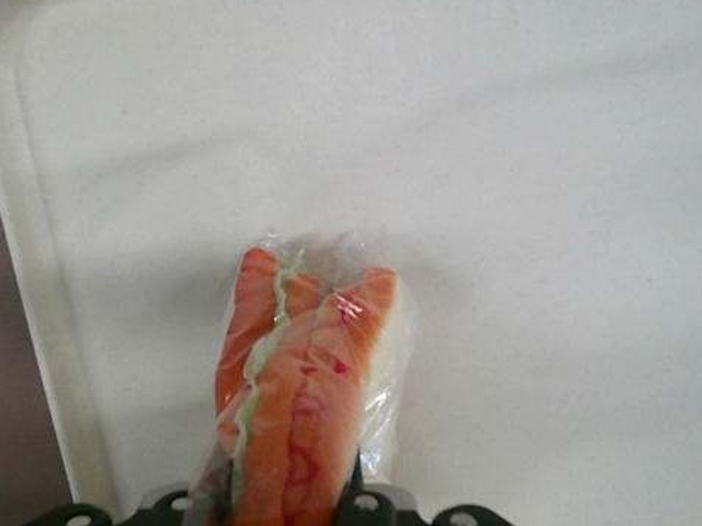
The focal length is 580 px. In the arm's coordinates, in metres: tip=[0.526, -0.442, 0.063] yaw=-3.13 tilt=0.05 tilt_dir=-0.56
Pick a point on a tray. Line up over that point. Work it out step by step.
Tray: at (567, 178)
Spot straight below the gripper: (291, 458)
Error right in the picture ~ 0.095 m
Error up in the picture ~ 0.079 m
Picture right, in the arm's axes = (cos(yaw), sin(yaw)) = (cos(-3.13), sin(-3.13)) = (-1.000, -0.012)
Picture up, in the arm's axes = (-sin(yaw), cos(yaw)) = (0.012, -1.000)
Move = error right * picture right + error up * picture up = 0.095 * (-1.000, -0.012) + 0.079 * (0.012, -1.000) = (-0.094, -0.080) m
New position = tip + move = (0.526, -0.442) + (-0.094, -0.080) = (0.432, -0.522) m
Length of the move = sqrt((-0.094)**2 + (-0.080)**2) = 0.123 m
Lined up already (within 0.02 m)? 0.123 >= 0.02, so no
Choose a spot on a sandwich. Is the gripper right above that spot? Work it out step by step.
Sandwich: at (301, 399)
Spot straight below the gripper: (291, 458)
Error right in the picture ~ 0.005 m
Error up in the picture ~ 0.025 m
Picture right, in the arm's axes = (cos(yaw), sin(yaw)) = (cos(-3.13), sin(-3.13)) = (-1.000, -0.012)
Picture up, in the arm's axes = (-sin(yaw), cos(yaw)) = (0.012, -1.000)
Move = error right * picture right + error up * picture up = 0.005 * (-1.000, -0.012) + 0.025 * (0.012, -1.000) = (-0.005, -0.025) m
New position = tip + move = (0.526, -0.442) + (-0.005, -0.025) = (0.521, -0.467) m
Length of the move = sqrt((-0.005)**2 + (-0.025)**2) = 0.025 m
Lined up (within 0.02 m)? 0.025 >= 0.02, so no
